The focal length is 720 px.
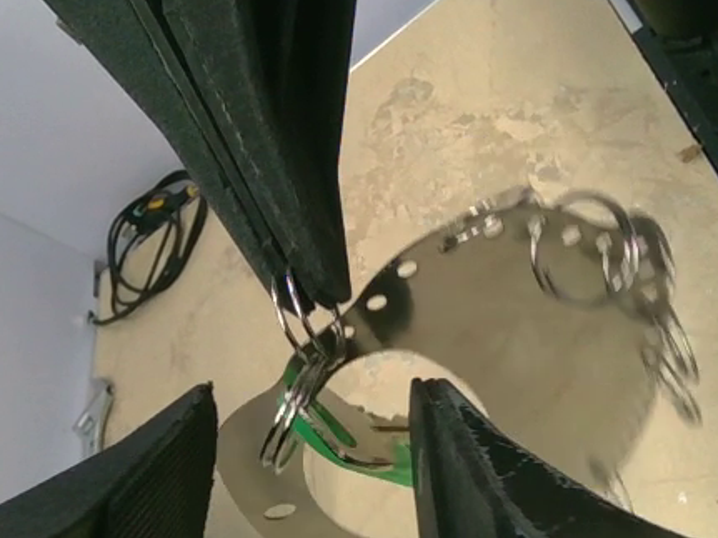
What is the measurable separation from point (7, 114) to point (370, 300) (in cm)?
51.7

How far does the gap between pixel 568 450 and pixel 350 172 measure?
358 millimetres

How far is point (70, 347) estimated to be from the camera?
0.922 metres

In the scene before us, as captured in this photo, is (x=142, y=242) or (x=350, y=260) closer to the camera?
(x=350, y=260)

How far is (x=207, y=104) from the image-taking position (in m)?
0.120

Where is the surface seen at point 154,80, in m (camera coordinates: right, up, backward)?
(-0.034, 0.031, -0.118)

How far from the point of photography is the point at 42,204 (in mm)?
943

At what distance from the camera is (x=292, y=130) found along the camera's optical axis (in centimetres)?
12.8

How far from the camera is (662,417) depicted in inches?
16.00

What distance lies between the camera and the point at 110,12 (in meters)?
0.114

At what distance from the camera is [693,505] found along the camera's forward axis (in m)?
0.376

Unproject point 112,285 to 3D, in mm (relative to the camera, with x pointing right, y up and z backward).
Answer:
(-318, -22, -923)

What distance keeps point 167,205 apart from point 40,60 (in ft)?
0.735

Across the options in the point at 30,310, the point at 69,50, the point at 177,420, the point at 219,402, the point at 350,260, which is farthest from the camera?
the point at 30,310

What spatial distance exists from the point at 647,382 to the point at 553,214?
146 mm

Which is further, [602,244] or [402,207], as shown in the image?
[402,207]

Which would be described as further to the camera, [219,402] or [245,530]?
[219,402]

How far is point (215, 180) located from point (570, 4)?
0.550m

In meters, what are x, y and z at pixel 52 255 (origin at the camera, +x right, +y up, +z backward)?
(-0.418, 0.018, -0.976)

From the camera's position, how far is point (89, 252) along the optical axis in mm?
1026

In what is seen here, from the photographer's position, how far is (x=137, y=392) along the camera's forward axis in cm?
79.4

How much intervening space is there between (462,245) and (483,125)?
111mm

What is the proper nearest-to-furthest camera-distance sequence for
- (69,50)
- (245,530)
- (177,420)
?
(177,420) → (245,530) → (69,50)
